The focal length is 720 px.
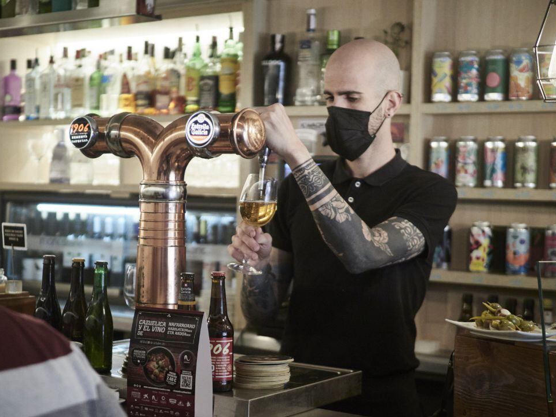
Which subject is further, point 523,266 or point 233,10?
point 233,10

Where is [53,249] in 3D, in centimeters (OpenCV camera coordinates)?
(-126, 23, 400)

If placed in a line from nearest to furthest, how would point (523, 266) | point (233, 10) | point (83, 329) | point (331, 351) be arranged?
1. point (83, 329)
2. point (331, 351)
3. point (523, 266)
4. point (233, 10)

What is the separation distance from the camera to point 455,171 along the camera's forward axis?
3.00 m

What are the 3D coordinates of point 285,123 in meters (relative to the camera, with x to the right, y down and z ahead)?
(0.01, -0.17, 1.41)

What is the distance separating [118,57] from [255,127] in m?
2.98

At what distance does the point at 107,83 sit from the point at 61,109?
333 mm

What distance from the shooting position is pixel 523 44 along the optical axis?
2970 mm

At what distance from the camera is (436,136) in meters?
3.10

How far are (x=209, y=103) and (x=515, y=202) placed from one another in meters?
1.47

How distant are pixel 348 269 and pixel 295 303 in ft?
1.03

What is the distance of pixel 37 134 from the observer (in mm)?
4221

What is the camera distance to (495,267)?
291 centimetres

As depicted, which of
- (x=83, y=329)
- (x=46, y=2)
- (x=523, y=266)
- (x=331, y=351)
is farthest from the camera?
(x=523, y=266)

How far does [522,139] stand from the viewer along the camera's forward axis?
286cm

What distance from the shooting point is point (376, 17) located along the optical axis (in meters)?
3.26

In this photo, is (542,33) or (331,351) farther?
(542,33)

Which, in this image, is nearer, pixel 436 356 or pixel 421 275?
pixel 421 275

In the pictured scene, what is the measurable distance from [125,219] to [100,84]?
0.73 meters

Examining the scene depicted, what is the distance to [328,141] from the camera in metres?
2.04

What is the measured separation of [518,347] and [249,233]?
60cm

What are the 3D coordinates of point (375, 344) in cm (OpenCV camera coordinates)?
(25, 35, 186)

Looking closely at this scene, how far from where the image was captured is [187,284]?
1.20m
